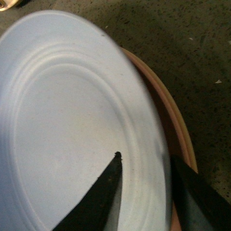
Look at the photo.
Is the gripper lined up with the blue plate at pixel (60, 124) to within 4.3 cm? Nope.
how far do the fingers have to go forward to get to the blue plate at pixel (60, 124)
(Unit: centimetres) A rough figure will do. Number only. 7
